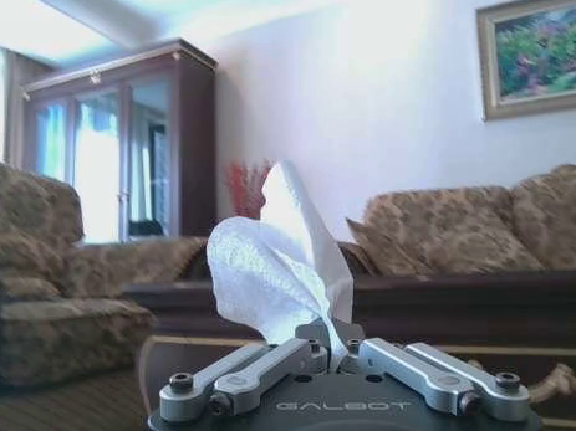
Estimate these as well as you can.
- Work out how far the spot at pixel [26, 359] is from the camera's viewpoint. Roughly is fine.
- 4ft.
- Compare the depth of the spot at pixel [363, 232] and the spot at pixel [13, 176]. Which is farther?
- The spot at pixel [363, 232].
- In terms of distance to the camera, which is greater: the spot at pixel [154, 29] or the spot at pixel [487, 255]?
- The spot at pixel [154, 29].
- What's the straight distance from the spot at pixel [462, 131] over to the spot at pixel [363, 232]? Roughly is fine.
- 3ft.
